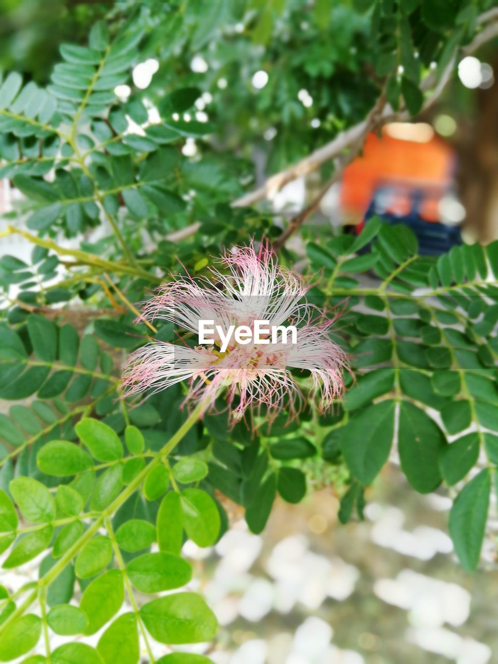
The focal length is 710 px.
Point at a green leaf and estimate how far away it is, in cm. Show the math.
Location: (470, 520)
Edge pixels: (464, 566), (481, 471)
Apparent size = sqrt((481 - 464)^2 + (566 - 471)^2) = 97 px
Physical size: about 2.7 cm
Depth = focal length * physical size / apparent size = 710 * 2.7 / 97 = 19.8 cm
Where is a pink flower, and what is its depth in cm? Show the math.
Location: (240, 361)
Edge pixels: (133, 353), (342, 351)
Apparent size = sqrt((342 - 133)^2 + (353 - 351)^2) = 209 px
Physical size: about 5.4 cm
Depth = focal length * physical size / apparent size = 710 * 5.4 / 209 = 18.3 cm
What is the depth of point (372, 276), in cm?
24.0
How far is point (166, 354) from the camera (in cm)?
18.0
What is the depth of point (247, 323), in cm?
17.8
